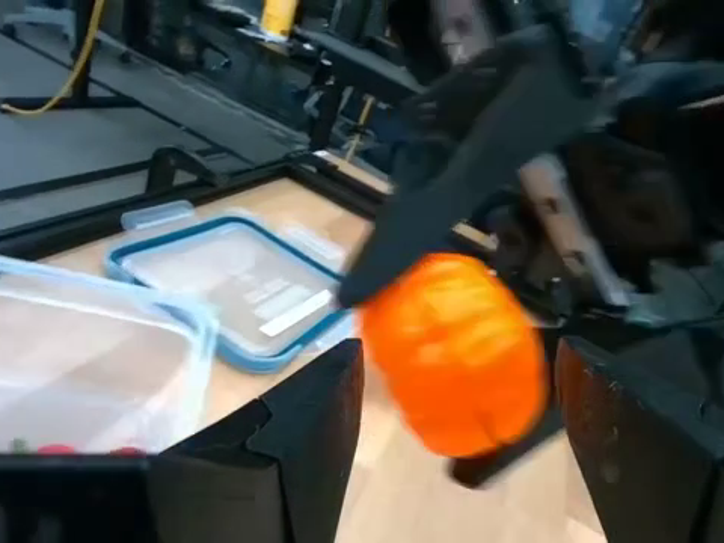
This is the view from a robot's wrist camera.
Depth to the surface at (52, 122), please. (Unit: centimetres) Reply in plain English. Close to 240.7 centimeters.
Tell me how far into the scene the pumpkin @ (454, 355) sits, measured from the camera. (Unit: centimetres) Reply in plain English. The depth is 9.9 centimeters.
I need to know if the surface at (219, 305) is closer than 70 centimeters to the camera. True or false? True.
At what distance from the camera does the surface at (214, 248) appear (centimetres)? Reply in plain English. It's roughly 46.5 centimeters from the lens.
